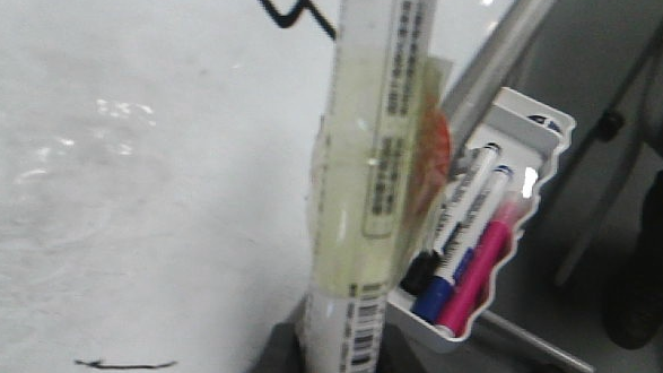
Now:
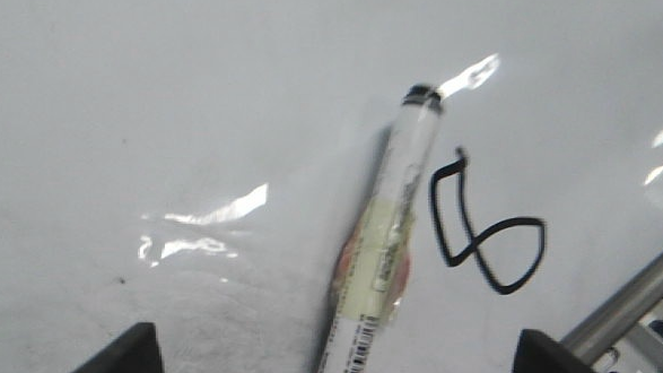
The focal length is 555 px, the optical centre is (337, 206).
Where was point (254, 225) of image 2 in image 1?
out of view
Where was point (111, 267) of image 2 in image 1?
out of view
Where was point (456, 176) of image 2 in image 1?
out of view
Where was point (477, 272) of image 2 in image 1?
[318, 33]
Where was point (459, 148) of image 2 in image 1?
out of view
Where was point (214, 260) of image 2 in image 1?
out of view
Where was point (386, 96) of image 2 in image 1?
out of view
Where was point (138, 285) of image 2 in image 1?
out of view
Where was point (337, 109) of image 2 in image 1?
out of view
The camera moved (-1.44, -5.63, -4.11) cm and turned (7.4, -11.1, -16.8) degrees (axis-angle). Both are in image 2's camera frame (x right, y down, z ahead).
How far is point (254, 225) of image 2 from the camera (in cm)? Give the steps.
In image 1: out of view, so can't triangulate
Depth ≈ 18.8 cm
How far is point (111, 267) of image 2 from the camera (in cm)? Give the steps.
In image 1: out of view, so can't triangulate
Depth ≈ 16.7 cm
